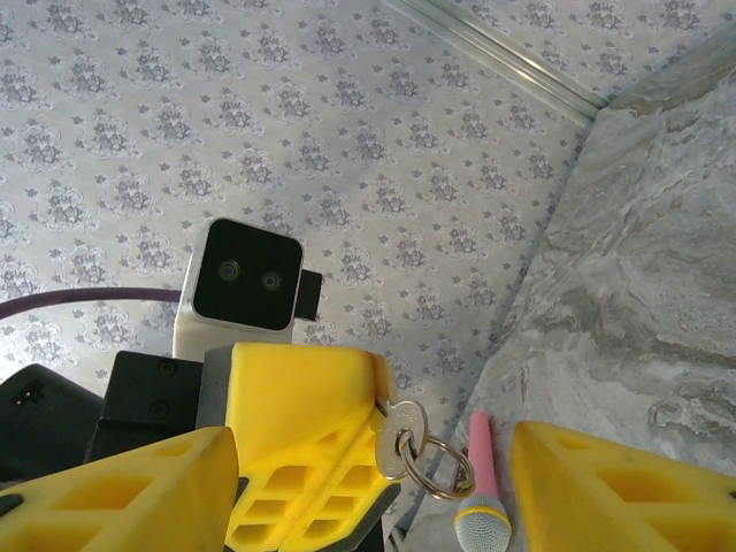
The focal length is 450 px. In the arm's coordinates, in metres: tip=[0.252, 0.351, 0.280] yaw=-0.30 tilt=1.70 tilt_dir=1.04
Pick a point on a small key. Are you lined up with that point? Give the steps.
Small key: at (407, 414)
Spot straight below the gripper: (374, 445)
Gap right in the image ≈ 0.011 m
Gap up in the image ≈ -0.005 m, ignoring height (the point only appears above the landing spot because of the viewpoint)
Image right, in the arm's axes = (cos(yaw), sin(yaw)) = (cos(-0.30), sin(-0.30)) = (0.955, -0.296)
Image up, in the arm's axes = (-sin(yaw), cos(yaw)) = (0.296, 0.955)
Move = gap right · image right + gap up · image up = 0.011 · (0.955, -0.296) + (-0.005) · (0.296, 0.955) = (0.009, -0.008) m
Goal = tip + move = (0.252, 0.351) + (0.009, -0.008) = (0.261, 0.343) m
Distance to move = √(0.009² + (-0.008)²) = 0.012 m
Lined up (within 0.02 m)? 0.012 < 0.02, so yes
